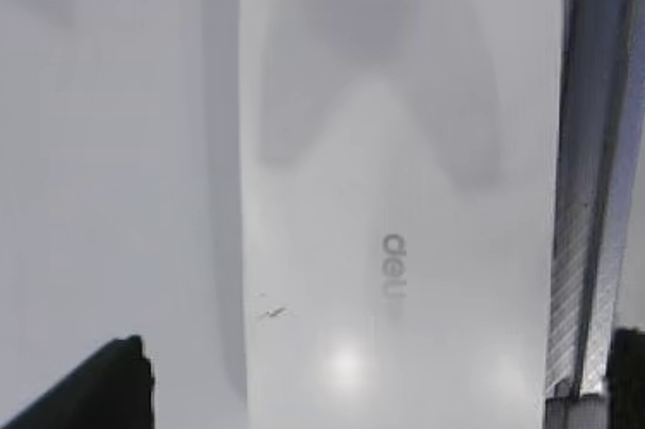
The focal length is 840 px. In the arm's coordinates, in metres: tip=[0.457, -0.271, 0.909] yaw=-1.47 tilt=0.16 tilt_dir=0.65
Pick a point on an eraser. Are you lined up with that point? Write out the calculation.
Eraser: pixel (397, 241)
Where the gripper would land: (391, 252)
Error right in the picture: about 0.001 m
Error up in the picture: about 0.003 m
Picture right, in the arm's axes = (cos(yaw), sin(yaw)) = (cos(-1.47), sin(-1.47)) = (0.101, -0.995)
Picture up, in the arm's axes = (-sin(yaw), cos(yaw)) = (0.995, 0.101)
Move = error right * picture right + error up * picture up = 0.001 * (0.101, -0.995) + 0.003 * (0.995, 0.101) = (0.003, -0.001) m
New position = tip + move = (0.457, -0.271) + (0.003, -0.001) = (0.460, -0.272) m
Length of the move = sqrt(0.003^2 + (-0.001)^2) = 0.003 m
Lined up (within 0.02 m)? 0.003 < 0.02, so yes
